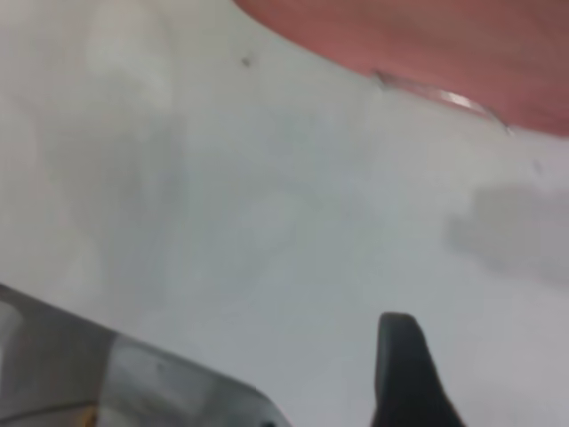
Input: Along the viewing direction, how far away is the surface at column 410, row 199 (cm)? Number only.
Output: 36
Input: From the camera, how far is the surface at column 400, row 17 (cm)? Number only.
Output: 33
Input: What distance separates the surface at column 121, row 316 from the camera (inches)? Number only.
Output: 18
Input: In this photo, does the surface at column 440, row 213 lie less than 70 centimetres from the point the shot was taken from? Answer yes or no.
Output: yes
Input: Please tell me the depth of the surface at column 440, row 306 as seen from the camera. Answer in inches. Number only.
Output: 14
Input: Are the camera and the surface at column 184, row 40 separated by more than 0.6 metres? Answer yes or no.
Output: no
